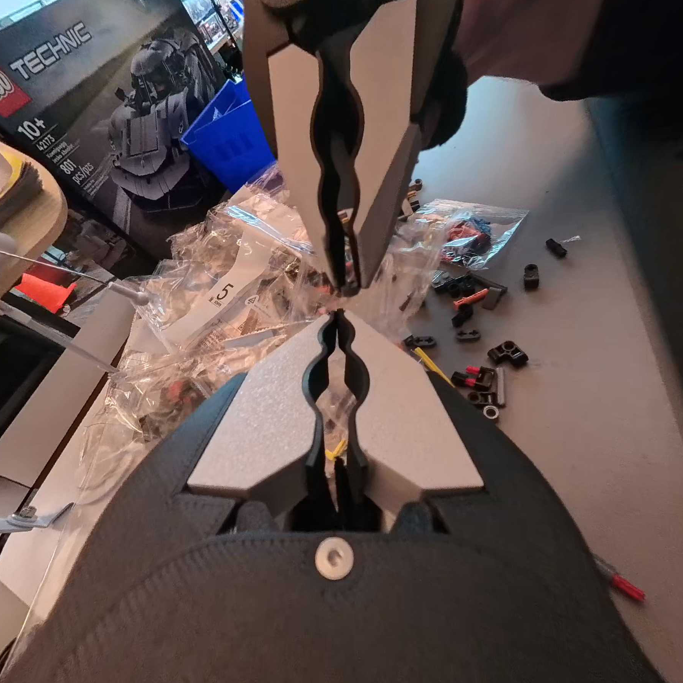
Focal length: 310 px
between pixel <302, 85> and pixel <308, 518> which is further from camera pixel <308, 518>
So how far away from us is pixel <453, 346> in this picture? 20.8 centimetres
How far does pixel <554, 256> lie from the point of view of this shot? 21.3 centimetres
